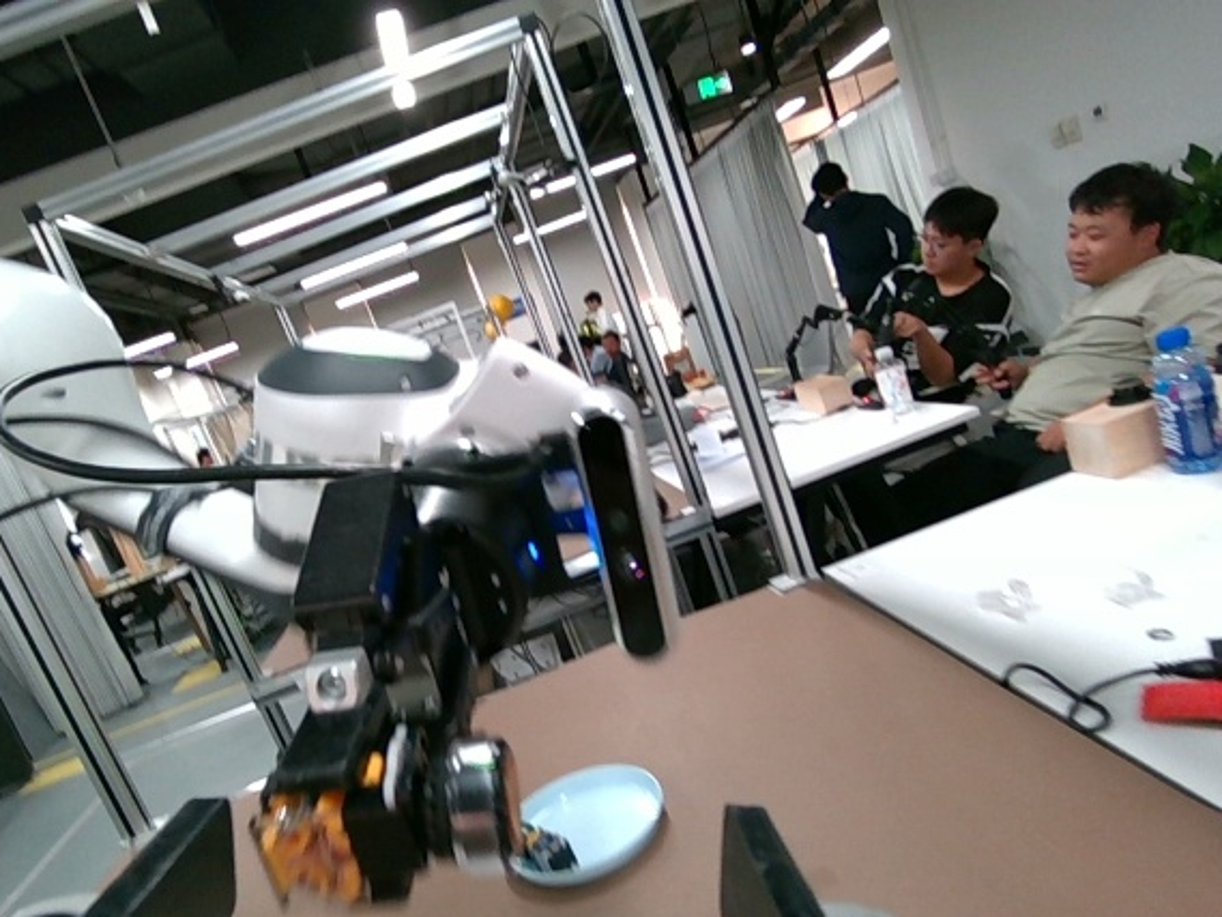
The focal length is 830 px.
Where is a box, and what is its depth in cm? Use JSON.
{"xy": [1115, 441], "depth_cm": 131.2}
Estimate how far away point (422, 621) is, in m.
0.320
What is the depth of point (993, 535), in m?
1.290
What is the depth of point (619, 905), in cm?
77.8
